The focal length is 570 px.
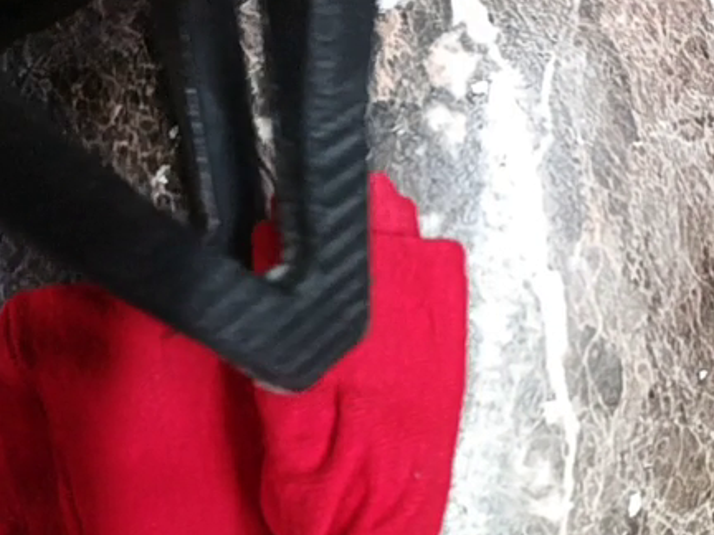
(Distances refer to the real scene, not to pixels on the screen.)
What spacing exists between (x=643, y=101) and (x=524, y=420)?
76 mm

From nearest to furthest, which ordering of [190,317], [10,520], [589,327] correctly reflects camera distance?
[190,317] → [10,520] → [589,327]

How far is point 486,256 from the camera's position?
109 millimetres

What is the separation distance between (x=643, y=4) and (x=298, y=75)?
105 mm

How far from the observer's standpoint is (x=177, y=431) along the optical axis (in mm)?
94

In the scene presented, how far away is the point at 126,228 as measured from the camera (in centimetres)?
5.5

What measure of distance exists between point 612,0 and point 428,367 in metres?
0.098

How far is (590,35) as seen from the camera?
0.377ft

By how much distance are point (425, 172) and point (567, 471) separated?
0.225ft

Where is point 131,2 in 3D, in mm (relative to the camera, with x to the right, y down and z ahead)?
(-47, -55, 103)

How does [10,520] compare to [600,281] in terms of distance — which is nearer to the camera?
[10,520]

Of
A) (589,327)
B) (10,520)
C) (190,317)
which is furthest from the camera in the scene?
(589,327)

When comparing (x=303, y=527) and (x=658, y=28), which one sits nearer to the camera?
(x=303, y=527)

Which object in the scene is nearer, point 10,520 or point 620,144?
point 10,520

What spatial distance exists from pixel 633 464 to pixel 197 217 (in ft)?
0.339

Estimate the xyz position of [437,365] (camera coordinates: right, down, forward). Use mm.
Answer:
(13, 16, 88)

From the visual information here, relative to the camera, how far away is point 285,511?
0.079 metres

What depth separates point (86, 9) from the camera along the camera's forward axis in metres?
0.101

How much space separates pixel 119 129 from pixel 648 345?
0.388ft

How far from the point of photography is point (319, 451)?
80 millimetres

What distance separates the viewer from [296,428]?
0.080m

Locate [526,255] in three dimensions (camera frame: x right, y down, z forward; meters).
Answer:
(0.034, -0.003, 0.110)

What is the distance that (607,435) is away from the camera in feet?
0.360
